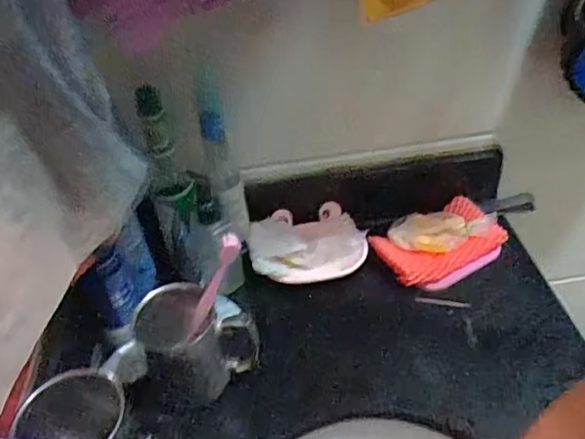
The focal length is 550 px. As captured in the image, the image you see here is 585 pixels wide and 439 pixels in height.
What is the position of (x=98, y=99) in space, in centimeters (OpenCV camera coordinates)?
(-14.1, -8.7, 39.5)

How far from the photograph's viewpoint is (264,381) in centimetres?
53.8

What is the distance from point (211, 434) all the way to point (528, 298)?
37.5 cm

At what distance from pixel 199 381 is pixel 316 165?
29.6 cm

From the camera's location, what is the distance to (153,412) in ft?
1.687

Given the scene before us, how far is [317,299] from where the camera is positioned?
61.7 centimetres

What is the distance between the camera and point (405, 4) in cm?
46.3

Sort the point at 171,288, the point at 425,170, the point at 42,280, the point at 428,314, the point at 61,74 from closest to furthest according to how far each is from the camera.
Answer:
1. the point at 61,74
2. the point at 42,280
3. the point at 171,288
4. the point at 428,314
5. the point at 425,170

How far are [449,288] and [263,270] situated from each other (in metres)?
0.214

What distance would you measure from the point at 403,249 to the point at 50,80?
42.9 centimetres

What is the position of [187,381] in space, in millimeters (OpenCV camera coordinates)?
(-101, 156, 525)

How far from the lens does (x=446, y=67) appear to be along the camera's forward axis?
586 millimetres

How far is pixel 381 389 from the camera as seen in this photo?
0.542 meters

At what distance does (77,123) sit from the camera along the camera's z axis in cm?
38.5

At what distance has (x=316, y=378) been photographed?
552 millimetres

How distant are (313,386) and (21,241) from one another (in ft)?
0.995

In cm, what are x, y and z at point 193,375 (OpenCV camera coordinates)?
(-9.6, 15.0, 52.7)

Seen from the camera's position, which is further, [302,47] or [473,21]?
[302,47]

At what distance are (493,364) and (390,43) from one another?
0.336m

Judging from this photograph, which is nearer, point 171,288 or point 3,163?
point 3,163

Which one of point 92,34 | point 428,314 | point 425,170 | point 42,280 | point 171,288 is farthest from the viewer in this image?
point 425,170

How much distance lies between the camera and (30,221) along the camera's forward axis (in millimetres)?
403

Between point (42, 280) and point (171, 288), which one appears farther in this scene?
point (171, 288)
